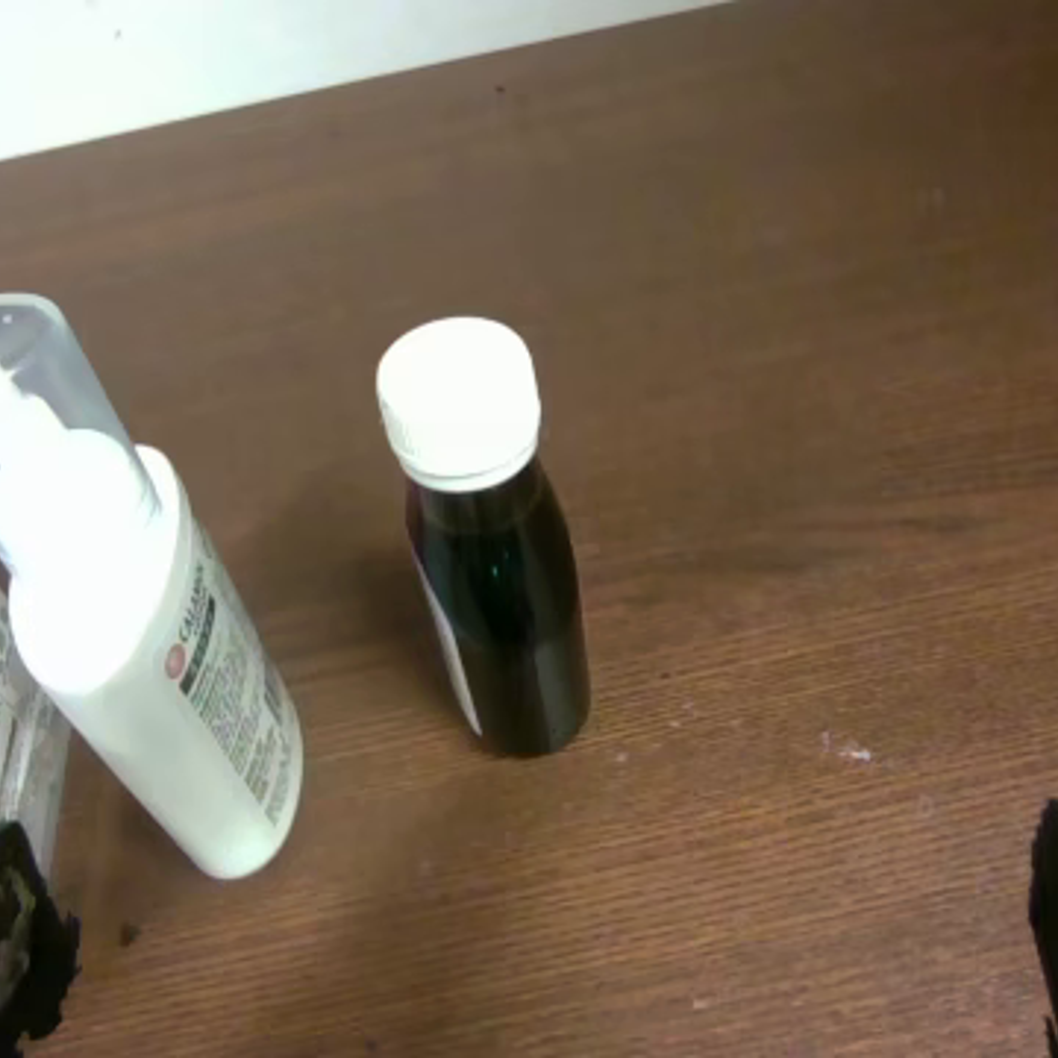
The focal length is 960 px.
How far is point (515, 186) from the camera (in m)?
0.45
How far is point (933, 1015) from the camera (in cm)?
19.6
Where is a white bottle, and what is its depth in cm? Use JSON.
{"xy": [136, 636], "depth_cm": 16.8}
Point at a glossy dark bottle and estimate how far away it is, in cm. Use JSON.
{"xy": [489, 533], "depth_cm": 19.1}
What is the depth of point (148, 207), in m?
0.49
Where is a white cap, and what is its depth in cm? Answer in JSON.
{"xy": [456, 383], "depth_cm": 17.8}
